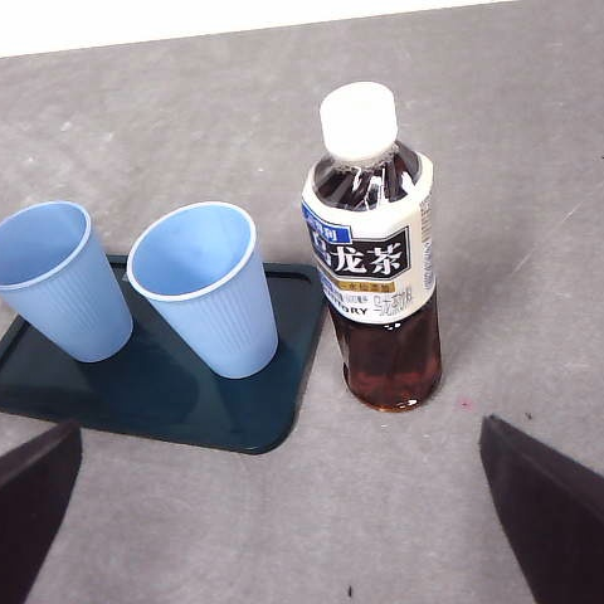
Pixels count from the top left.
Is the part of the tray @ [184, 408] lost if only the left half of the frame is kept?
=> no
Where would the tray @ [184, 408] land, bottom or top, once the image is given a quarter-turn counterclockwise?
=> bottom
